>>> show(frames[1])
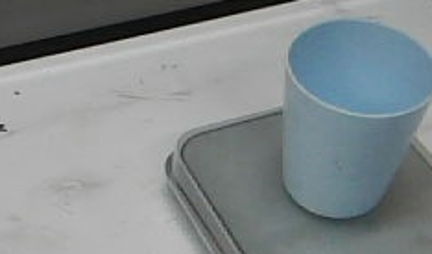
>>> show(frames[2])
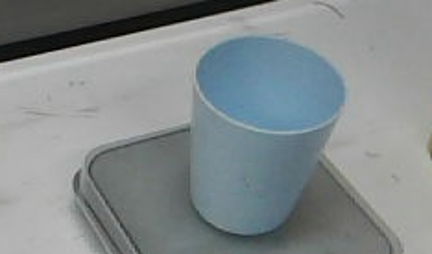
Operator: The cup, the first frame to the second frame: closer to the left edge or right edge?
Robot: Left edge
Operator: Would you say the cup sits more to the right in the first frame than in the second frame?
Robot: Yes
